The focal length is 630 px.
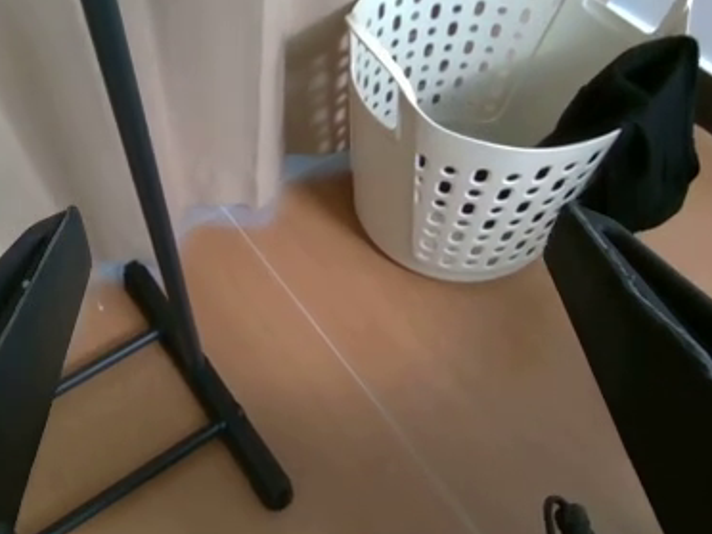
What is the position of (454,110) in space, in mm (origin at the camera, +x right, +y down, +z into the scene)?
(162, -267, 1086)

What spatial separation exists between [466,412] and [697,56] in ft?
1.666

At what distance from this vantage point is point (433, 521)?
775 millimetres

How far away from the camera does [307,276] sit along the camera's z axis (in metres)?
0.957

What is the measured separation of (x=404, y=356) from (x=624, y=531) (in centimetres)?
32.9

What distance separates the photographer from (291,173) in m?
1.073

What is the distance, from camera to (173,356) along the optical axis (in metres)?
0.851

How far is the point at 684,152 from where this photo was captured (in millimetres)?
766

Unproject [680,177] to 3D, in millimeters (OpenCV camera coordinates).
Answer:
(370, -105, 775)

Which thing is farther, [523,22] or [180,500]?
[523,22]

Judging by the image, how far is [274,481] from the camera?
0.755 m

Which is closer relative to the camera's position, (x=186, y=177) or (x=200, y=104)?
(x=200, y=104)

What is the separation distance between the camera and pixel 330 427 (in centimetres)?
82.6

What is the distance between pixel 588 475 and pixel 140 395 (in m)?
0.582

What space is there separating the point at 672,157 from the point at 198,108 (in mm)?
570

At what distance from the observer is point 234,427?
0.781 m

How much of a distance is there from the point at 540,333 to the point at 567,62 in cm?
40.1

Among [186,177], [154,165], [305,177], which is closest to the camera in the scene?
[154,165]

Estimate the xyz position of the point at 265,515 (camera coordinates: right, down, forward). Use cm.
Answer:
(-11.1, 29.9, 75.6)

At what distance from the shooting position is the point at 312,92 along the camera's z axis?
0.934 metres

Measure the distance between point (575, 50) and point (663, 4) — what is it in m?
0.343

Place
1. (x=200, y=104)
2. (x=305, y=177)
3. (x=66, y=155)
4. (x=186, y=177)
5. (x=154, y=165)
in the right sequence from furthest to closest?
(x=305, y=177)
(x=186, y=177)
(x=200, y=104)
(x=66, y=155)
(x=154, y=165)

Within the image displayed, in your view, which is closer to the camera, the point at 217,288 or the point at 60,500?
the point at 60,500
